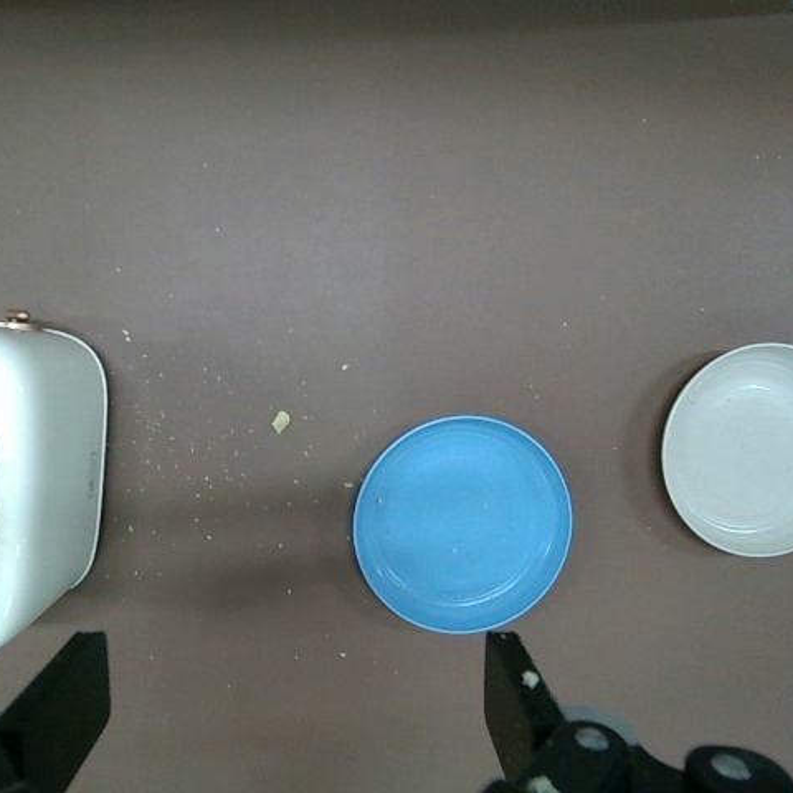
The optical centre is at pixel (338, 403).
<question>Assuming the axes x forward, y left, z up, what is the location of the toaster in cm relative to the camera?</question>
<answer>41.1, 20.5, 1.3</answer>
